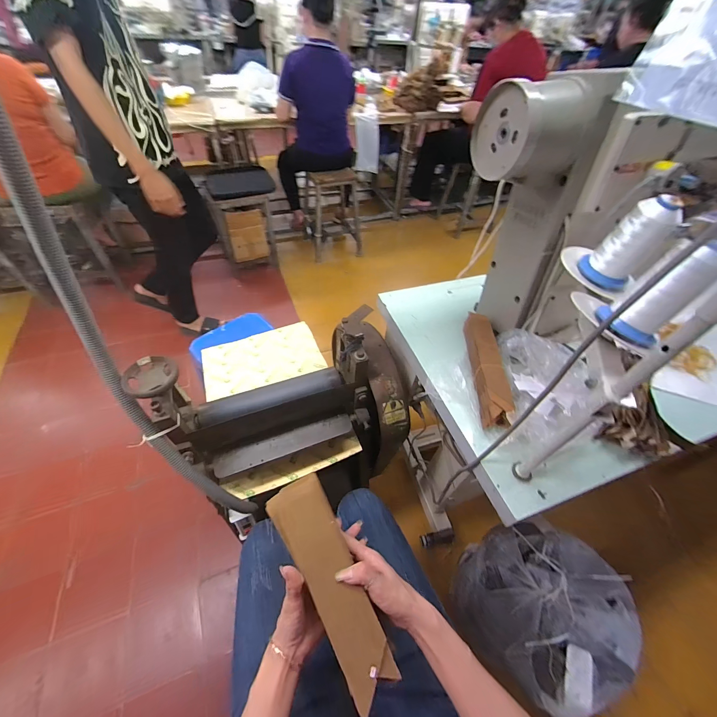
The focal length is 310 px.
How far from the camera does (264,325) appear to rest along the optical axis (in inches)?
42.06

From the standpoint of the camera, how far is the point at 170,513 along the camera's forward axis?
1.09 meters

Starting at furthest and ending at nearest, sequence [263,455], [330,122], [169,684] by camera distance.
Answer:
[330,122]
[169,684]
[263,455]

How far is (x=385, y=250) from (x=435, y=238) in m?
0.35

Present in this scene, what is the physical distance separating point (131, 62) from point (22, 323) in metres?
1.37

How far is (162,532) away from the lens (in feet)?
3.46

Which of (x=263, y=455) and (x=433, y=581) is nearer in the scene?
(x=263, y=455)

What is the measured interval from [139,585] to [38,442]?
0.74 meters

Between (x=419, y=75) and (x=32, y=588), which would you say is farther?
(x=419, y=75)

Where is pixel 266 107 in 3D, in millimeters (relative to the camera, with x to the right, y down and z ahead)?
(-513, -1400, 1729)

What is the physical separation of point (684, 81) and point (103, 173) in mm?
1343

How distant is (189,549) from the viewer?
3.342ft

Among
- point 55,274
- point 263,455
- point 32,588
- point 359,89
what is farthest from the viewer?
point 359,89

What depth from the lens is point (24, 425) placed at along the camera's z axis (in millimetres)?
1258

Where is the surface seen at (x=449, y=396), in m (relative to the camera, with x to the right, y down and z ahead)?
(0.165, 0.069, 0.564)

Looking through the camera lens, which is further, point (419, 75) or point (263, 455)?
point (419, 75)

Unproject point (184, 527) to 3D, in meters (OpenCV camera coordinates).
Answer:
(-0.598, 0.579, 1.062)

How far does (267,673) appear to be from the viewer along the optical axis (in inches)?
13.87

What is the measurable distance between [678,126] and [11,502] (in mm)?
1955

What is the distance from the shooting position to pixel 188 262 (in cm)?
134.6

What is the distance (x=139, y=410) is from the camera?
1.697ft

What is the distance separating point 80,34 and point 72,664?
1.61 m

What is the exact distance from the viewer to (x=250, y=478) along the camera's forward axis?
69.8 centimetres
